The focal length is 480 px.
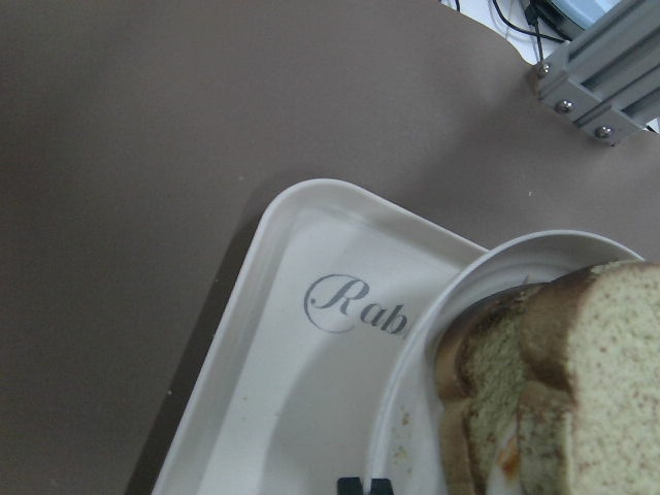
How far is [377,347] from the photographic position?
203mm

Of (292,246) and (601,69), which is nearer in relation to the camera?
(292,246)

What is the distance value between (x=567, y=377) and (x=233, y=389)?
0.111m

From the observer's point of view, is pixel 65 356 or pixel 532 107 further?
pixel 532 107

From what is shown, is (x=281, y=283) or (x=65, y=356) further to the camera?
(x=281, y=283)

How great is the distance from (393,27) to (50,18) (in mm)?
172

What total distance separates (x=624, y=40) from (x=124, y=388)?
0.288 metres

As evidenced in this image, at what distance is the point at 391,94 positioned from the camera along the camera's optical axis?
255mm

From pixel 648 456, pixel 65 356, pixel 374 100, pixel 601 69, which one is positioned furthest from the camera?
pixel 601 69

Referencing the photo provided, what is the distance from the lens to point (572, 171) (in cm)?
29.2

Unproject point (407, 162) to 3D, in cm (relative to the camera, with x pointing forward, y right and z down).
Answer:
(24.4, 3.9, -4.5)

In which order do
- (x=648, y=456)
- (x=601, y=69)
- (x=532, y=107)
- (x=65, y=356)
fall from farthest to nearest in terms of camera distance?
(x=532, y=107), (x=601, y=69), (x=65, y=356), (x=648, y=456)

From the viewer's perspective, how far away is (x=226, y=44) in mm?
224

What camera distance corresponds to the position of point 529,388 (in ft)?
0.465

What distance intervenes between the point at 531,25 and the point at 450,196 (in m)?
0.374

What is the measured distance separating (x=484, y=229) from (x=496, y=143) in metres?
0.058

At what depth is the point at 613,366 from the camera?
0.135 meters

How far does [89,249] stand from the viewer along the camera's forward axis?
17.3cm

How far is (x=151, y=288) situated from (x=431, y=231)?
0.411 feet

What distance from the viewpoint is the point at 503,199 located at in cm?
26.2

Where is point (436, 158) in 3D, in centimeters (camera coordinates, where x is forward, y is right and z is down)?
(25.2, 5.6, -4.8)

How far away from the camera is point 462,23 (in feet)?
0.965

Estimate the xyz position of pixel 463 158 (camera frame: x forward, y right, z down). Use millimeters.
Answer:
(260, 72, -50)
